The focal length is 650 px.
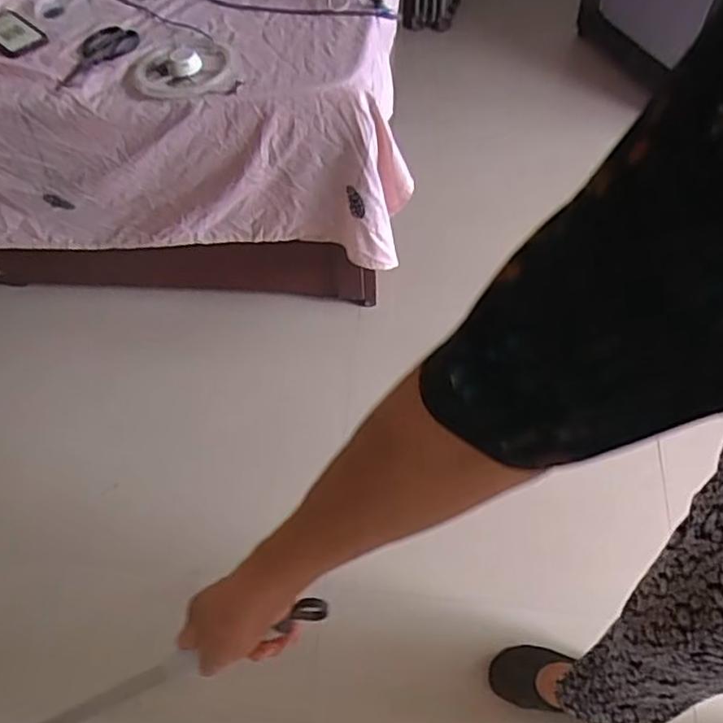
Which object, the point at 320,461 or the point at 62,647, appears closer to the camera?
the point at 62,647

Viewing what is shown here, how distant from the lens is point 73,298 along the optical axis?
1.298 metres

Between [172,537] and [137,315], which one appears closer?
[172,537]

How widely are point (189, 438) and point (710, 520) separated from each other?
93.9 cm

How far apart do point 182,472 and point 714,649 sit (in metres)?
0.912

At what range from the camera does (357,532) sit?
1.224ft

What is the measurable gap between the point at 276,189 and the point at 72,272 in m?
0.488

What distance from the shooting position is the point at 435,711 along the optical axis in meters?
0.970

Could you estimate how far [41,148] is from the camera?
1048 mm

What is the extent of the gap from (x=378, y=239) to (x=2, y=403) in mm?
736

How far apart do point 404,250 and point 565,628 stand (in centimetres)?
93.5

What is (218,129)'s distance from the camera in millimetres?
1017

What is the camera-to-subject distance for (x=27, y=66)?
1.020 metres

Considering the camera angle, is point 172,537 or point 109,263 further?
point 109,263

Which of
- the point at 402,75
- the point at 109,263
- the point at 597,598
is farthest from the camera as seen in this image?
the point at 402,75

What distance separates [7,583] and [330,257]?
803 millimetres

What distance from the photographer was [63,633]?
102.6 centimetres

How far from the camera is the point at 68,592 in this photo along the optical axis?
105.6 centimetres

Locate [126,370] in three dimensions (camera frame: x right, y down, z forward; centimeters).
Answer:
(-45.8, 1.8, 124.9)

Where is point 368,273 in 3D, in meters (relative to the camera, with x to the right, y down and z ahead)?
(0.012, -0.166, 1.263)

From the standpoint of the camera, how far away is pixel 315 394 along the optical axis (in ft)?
4.284

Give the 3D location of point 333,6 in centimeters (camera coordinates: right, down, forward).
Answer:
(-4.6, -54.7, 104.9)

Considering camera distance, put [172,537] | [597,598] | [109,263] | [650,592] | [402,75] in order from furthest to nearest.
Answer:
[402,75], [109,263], [172,537], [597,598], [650,592]
